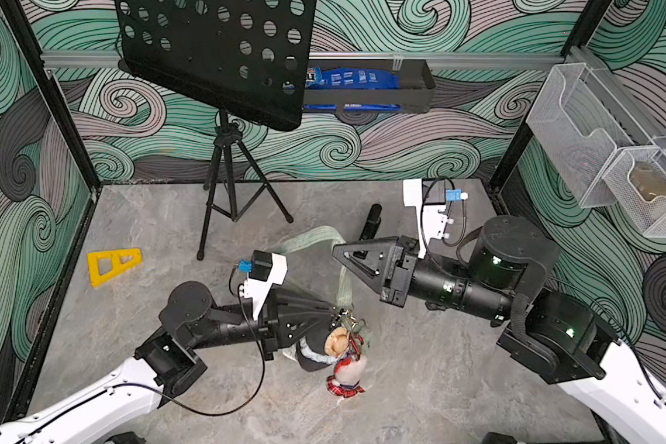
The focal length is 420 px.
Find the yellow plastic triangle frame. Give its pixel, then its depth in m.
(107, 265), 1.037 m
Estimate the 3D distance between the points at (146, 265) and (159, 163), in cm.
34.8
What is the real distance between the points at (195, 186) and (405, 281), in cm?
88.2
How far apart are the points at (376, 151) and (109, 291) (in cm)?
79.6
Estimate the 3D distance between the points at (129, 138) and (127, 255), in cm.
32.7
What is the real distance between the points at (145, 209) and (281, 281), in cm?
71.6
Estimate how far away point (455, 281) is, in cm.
47.9
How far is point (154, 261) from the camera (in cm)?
105.5
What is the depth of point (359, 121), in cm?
112.3
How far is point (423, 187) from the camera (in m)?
0.484
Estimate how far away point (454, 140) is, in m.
1.155
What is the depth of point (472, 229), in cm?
113.0
